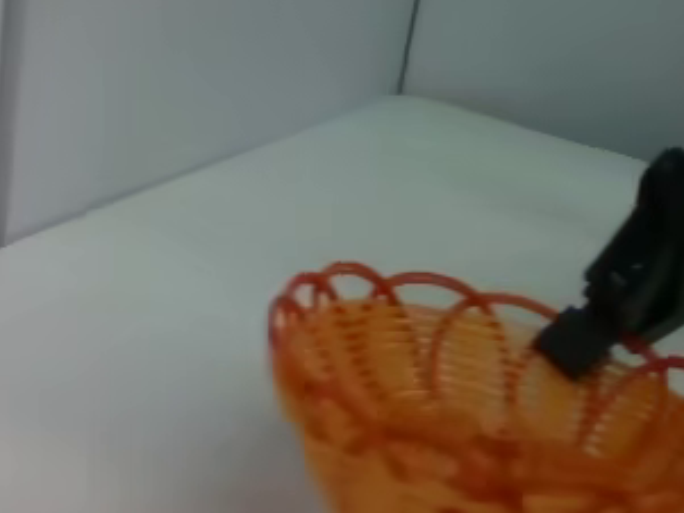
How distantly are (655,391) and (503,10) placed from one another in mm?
499

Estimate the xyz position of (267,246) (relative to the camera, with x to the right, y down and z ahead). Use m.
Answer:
(-0.035, -0.005, 0.641)

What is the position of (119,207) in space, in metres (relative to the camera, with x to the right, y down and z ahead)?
(-0.106, -0.023, 0.658)

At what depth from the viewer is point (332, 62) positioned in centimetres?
82.2

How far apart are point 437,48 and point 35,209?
379 millimetres

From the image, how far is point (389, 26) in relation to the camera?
0.877 metres

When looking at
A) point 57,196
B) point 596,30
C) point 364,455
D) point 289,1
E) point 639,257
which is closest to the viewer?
point 364,455

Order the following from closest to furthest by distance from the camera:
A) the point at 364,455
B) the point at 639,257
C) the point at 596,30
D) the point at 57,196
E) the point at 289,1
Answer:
the point at 364,455, the point at 639,257, the point at 57,196, the point at 289,1, the point at 596,30

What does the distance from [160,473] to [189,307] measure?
0.126m

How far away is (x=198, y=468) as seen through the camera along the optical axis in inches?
18.01

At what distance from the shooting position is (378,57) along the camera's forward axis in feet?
2.884

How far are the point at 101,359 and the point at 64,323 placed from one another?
0.103 feet

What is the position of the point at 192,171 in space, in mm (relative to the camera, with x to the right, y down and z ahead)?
(-78, -44, 720)

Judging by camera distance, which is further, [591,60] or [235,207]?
[591,60]

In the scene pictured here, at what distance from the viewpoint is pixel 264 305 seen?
0.583 m

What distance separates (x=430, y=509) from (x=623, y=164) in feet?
1.790

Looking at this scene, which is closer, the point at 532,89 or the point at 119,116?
the point at 119,116

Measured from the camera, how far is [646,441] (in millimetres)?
416

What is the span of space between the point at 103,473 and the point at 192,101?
0.288m

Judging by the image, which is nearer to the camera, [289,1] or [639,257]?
[639,257]

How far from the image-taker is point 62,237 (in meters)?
0.615

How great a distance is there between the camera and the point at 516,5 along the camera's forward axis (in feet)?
2.903

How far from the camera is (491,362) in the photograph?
44.8 centimetres
